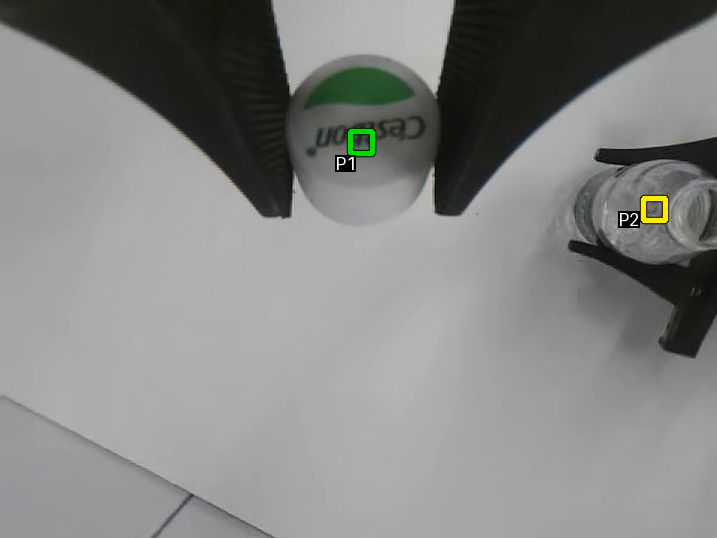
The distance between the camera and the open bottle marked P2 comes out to thirty centimetres.
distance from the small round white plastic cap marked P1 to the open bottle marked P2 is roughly twenty-five centimetres
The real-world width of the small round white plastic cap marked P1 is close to three centimetres.
